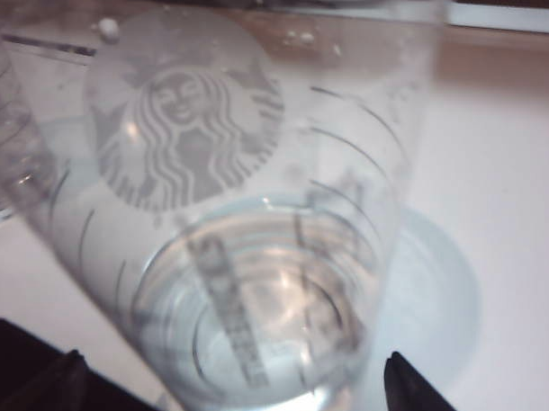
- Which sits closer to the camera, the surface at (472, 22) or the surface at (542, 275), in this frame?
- The surface at (542, 275) is in front.
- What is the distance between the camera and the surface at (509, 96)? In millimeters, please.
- About 264 mm.
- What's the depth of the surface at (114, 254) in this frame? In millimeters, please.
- 197 mm or so.
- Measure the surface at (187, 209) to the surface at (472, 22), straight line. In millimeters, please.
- That's roughly 293 mm.
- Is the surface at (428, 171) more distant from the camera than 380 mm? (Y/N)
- N
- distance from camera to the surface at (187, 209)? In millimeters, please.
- 216 mm or so.
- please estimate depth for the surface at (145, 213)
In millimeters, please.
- Looks like 217 mm.
